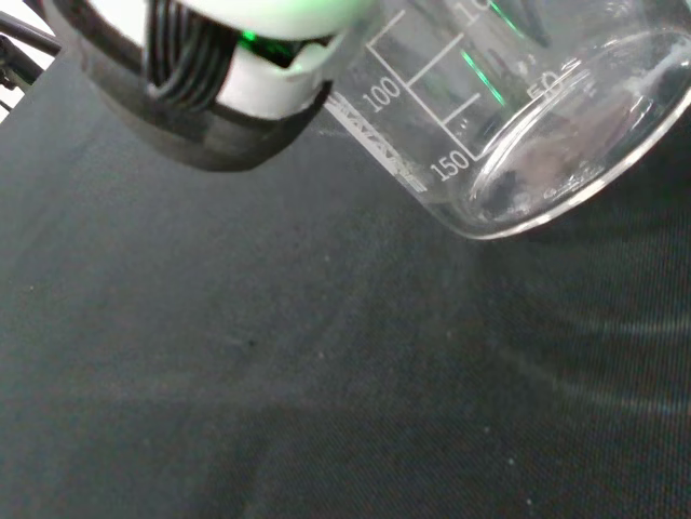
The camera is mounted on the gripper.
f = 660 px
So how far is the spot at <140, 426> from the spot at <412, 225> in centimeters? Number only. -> 9.8
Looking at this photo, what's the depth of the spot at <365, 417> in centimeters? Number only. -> 14.7
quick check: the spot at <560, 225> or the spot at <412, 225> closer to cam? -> spot at <560, 225>
